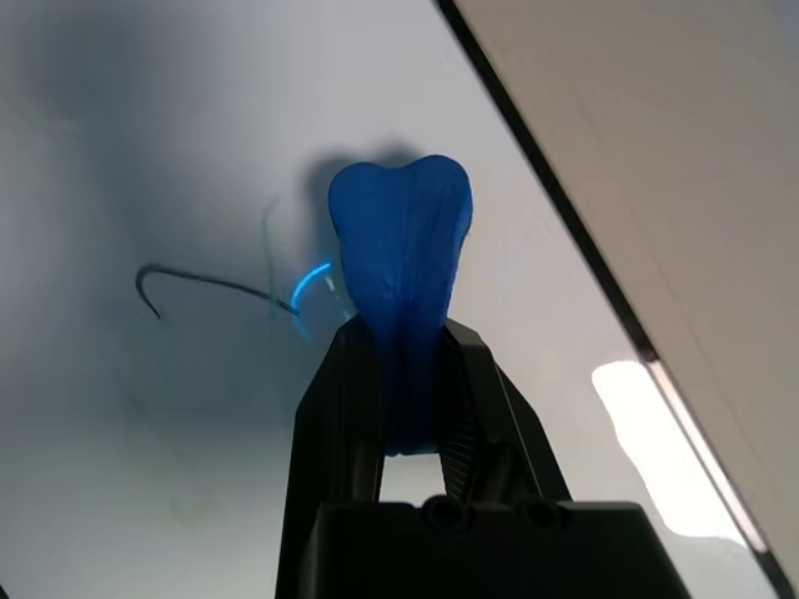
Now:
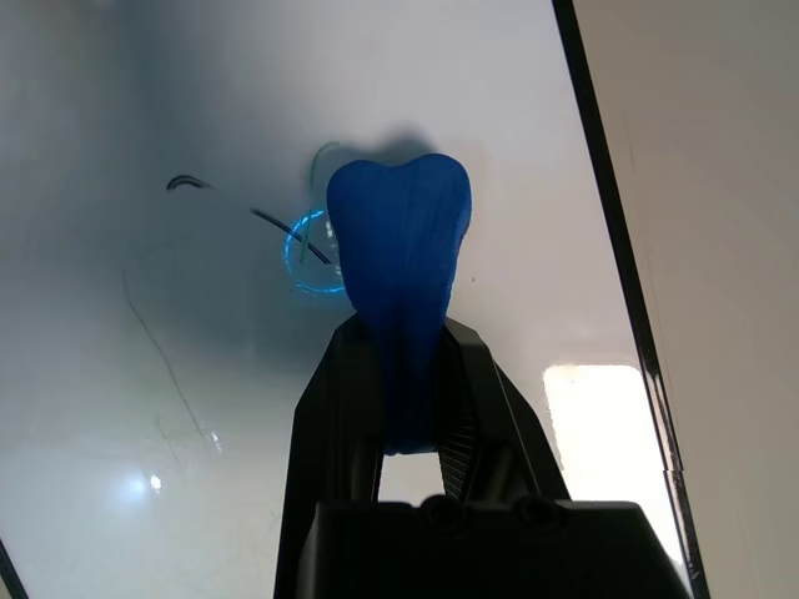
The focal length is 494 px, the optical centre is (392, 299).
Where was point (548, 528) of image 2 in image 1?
on the gripper
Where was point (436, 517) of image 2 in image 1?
on the gripper
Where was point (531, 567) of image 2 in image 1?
on the gripper
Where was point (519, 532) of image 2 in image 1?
on the gripper
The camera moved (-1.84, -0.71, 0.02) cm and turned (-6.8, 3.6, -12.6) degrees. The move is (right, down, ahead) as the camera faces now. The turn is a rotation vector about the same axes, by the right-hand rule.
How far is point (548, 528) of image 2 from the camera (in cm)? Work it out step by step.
Same point in image 1: it moves with the camera, so can't triangulate
Depth by eye: about 6.6 cm
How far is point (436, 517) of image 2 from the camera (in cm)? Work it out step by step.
Same point in image 1: it moves with the camera, so can't triangulate
Depth by eye: about 6.4 cm
